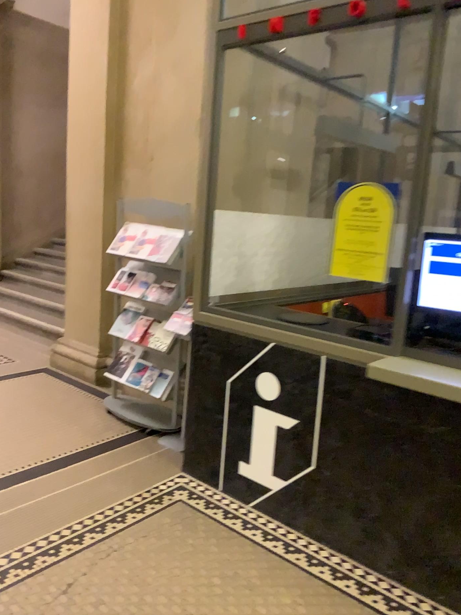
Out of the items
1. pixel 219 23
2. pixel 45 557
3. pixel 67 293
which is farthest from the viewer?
pixel 67 293

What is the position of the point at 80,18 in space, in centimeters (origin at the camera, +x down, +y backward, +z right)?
(-244, -441, -127)

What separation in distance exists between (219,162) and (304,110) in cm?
70

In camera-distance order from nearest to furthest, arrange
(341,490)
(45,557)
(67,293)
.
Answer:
(45,557), (341,490), (67,293)

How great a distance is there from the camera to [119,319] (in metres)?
3.89

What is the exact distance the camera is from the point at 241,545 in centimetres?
248

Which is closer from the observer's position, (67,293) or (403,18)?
(403,18)

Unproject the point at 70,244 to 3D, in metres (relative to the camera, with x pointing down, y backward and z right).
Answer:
(-0.55, -4.63, -1.41)

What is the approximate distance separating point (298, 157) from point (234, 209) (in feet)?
1.97

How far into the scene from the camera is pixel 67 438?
11.4ft

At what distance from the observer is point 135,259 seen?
3697mm

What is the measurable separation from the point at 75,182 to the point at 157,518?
3.04 metres

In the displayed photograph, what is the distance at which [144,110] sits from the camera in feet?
13.4

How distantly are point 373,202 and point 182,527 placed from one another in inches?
70.4

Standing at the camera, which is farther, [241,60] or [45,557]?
[241,60]

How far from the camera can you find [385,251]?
2283 mm

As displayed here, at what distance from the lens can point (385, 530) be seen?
2.35 m

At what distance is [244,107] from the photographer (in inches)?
145

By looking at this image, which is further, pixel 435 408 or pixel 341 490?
pixel 341 490

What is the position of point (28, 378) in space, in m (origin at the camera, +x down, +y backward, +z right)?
(0.61, -4.55, -1.74)

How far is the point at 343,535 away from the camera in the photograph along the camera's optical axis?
2493mm

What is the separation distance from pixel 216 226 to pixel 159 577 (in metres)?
1.79

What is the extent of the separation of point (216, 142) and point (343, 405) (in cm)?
153
